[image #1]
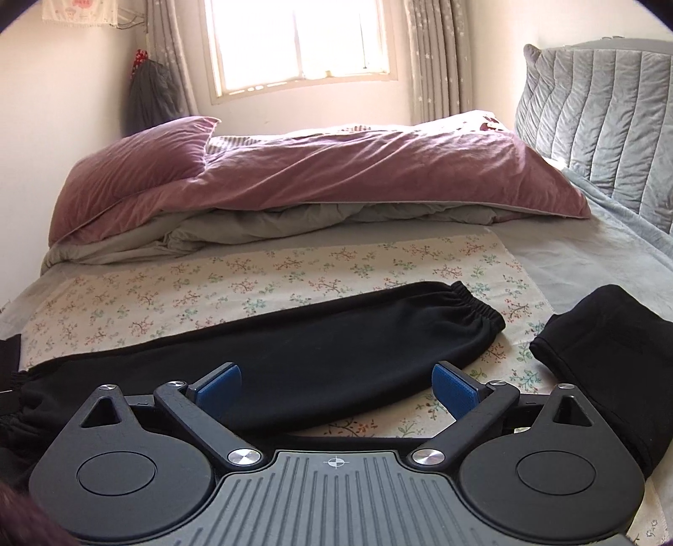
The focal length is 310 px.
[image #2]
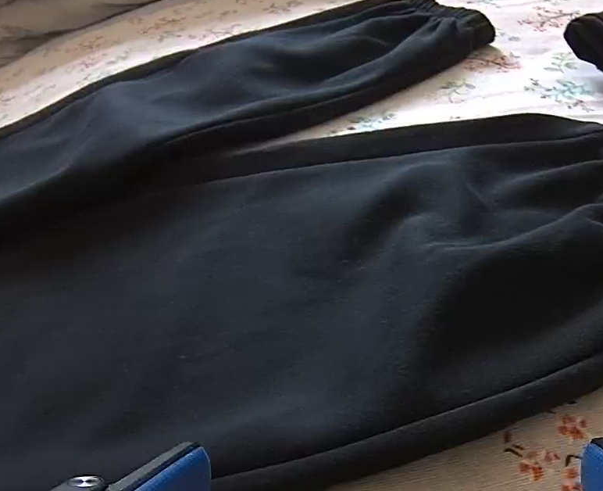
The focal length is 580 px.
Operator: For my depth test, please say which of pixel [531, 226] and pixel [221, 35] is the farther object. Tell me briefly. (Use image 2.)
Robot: Looks like pixel [221, 35].
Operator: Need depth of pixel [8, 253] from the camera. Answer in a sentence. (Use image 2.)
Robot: The camera is 0.331 m from pixel [8, 253].
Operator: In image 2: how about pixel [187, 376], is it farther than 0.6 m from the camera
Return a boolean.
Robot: false
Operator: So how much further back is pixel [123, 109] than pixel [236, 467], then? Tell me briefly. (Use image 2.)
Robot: Looks like 0.213 m.
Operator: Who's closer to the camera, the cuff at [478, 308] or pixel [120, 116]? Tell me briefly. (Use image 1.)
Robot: The cuff at [478, 308].
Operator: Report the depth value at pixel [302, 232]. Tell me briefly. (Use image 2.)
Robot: Estimated at 0.271 m.
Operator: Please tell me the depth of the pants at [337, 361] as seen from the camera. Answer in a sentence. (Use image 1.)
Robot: It's roughly 0.385 m from the lens.
